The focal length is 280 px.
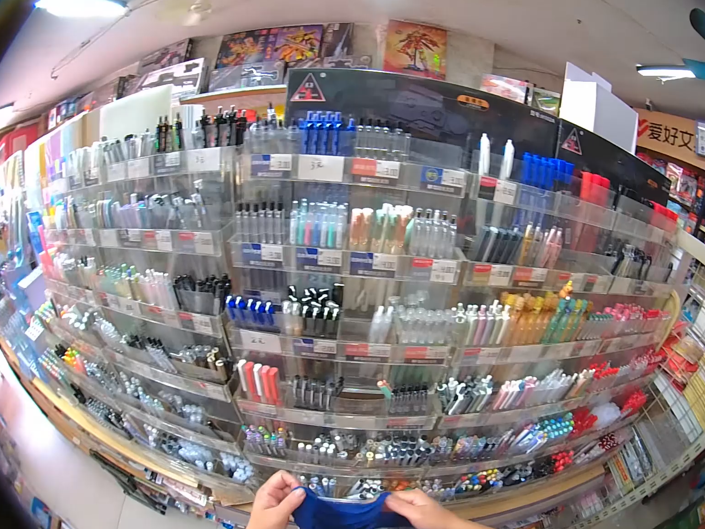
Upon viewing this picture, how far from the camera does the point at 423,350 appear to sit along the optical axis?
0.327 meters

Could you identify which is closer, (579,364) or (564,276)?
(564,276)

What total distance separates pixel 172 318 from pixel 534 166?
1.811ft

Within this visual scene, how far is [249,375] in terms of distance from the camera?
345 millimetres

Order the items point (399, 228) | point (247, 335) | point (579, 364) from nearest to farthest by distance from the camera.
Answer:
1. point (399, 228)
2. point (247, 335)
3. point (579, 364)

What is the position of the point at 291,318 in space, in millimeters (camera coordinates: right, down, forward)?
(-72, 62, 316)

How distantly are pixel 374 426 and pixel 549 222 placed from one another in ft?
1.283

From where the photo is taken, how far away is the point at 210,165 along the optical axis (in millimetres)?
324

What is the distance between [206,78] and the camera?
1.519 metres

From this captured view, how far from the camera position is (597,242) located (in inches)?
13.97

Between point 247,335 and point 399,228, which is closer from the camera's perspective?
point 399,228

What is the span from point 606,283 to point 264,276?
0.532 metres

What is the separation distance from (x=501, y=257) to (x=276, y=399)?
0.362 m

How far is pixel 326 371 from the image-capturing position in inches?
14.82

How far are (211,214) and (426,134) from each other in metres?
0.310

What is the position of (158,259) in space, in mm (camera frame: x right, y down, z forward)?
(-304, -8, 362)

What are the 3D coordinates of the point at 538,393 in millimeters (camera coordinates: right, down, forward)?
(286, 204, 333)

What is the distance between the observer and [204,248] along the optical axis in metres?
0.331

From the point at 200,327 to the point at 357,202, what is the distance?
0.888ft

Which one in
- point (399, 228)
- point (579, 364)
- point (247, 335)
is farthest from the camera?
point (579, 364)

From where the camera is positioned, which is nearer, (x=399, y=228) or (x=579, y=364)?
(x=399, y=228)

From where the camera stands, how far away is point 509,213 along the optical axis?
0.355 meters

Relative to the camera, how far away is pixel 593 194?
0.322 metres
